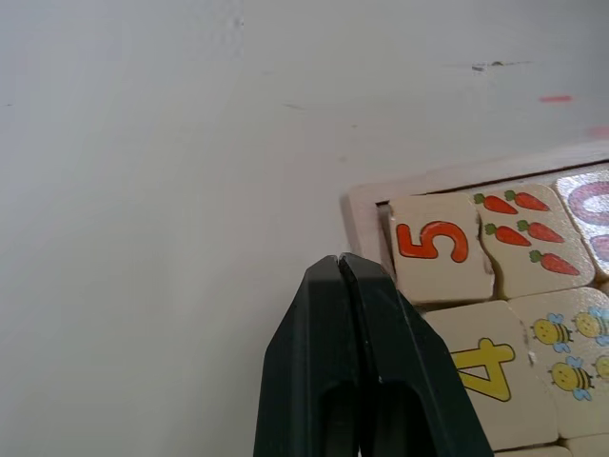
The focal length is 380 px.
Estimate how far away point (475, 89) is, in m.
0.148
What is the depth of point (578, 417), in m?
0.093
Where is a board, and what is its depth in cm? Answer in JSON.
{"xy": [498, 256], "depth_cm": 11.4}
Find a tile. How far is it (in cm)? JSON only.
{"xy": [434, 228], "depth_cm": 12.0}
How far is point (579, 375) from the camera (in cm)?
9.7
